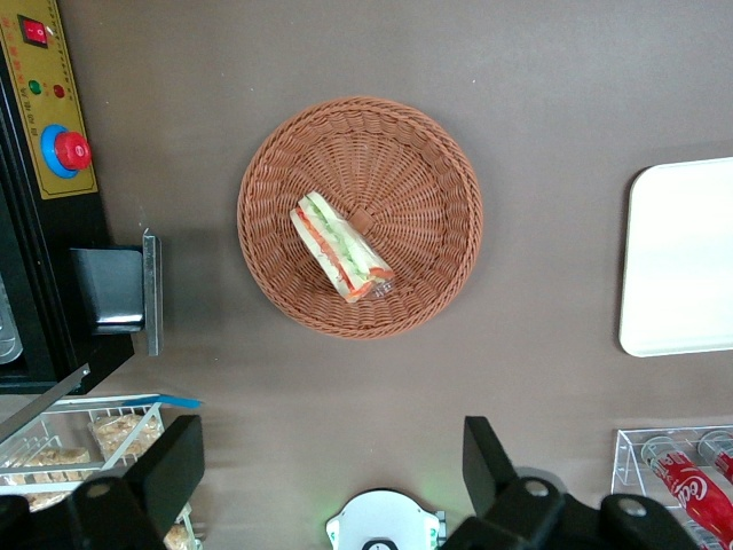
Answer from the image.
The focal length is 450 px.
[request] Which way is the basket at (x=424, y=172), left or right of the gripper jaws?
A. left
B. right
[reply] B.
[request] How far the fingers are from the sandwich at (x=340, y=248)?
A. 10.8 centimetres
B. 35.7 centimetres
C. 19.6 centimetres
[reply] B.
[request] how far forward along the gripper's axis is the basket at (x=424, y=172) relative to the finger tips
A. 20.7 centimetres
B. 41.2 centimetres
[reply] B.
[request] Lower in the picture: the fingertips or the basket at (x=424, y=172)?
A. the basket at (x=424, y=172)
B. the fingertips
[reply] B.
